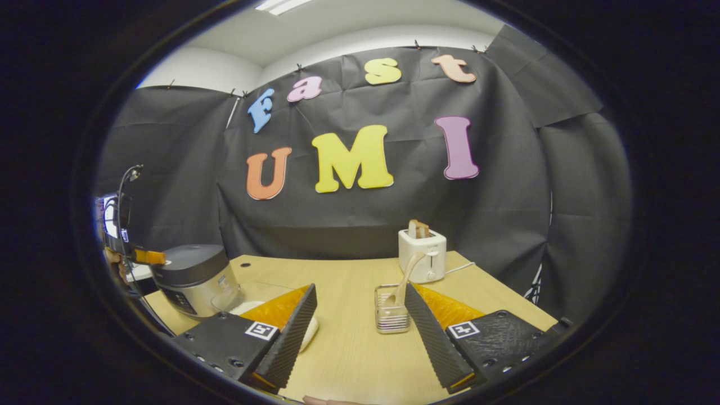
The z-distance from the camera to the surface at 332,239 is 828 mm.
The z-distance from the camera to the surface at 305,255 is 890 mm.
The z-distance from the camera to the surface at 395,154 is 699 mm.
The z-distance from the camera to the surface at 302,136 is 827 mm.
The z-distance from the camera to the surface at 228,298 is 323 mm.
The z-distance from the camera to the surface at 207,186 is 870 mm.
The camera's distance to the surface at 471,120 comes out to 563 mm.
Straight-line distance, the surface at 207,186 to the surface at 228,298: 956 mm.
